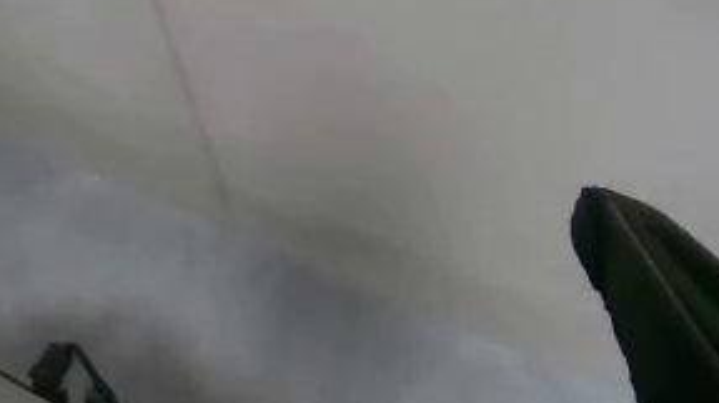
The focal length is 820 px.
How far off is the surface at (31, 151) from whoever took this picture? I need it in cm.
93.5 centimetres
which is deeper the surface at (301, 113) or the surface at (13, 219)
the surface at (13, 219)
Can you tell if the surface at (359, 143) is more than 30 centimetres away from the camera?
yes
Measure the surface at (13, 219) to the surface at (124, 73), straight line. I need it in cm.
36.4 centimetres
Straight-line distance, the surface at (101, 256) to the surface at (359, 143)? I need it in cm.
43.0 centimetres
